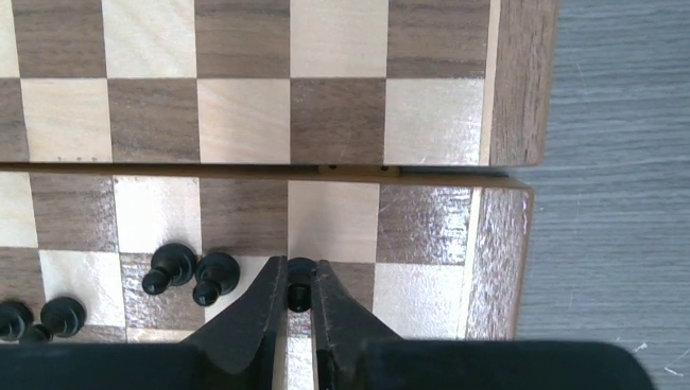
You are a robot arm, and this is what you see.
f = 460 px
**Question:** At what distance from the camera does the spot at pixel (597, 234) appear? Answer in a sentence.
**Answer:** Relative to the camera, the spot at pixel (597, 234) sits at a depth of 7.4in.

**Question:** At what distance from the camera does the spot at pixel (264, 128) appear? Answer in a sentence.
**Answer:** Relative to the camera, the spot at pixel (264, 128) sits at a depth of 5.9in.

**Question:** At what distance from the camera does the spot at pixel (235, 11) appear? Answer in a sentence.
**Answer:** Relative to the camera, the spot at pixel (235, 11) sits at a depth of 5.7in.

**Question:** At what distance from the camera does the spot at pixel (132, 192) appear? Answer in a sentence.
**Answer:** Relative to the camera, the spot at pixel (132, 192) sits at a depth of 6.1in.

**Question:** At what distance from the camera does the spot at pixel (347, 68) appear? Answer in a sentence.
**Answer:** Relative to the camera, the spot at pixel (347, 68) sits at a depth of 5.8in.

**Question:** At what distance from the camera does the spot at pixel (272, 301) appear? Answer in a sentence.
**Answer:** Relative to the camera, the spot at pixel (272, 301) sits at a depth of 4.0in.

